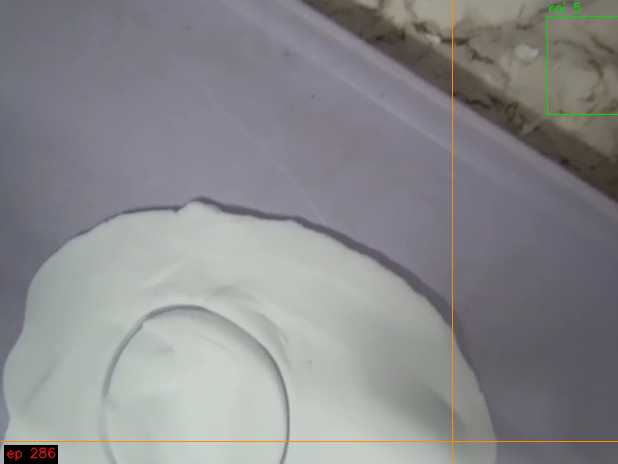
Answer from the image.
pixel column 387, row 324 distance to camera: 13.1 cm.
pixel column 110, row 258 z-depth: 16.0 cm.
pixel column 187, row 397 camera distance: 15.2 cm.
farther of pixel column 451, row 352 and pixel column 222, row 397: Pixel column 222, row 397.
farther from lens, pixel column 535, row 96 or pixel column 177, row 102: Pixel column 177, row 102.
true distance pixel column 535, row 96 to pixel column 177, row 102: 10.6 cm.
